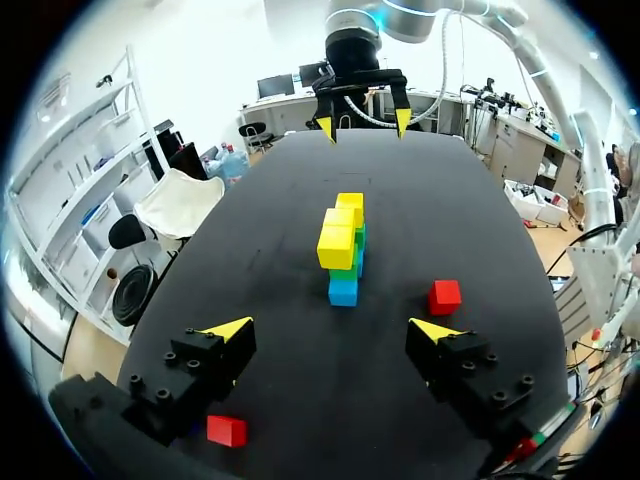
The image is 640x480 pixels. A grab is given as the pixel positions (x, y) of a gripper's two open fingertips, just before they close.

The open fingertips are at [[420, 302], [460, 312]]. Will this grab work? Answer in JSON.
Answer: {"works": true}

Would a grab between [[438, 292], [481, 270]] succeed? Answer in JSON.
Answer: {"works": false, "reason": "finger_hits_object"}

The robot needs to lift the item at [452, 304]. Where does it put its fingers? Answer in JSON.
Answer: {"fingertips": [[436, 278], [443, 328]]}

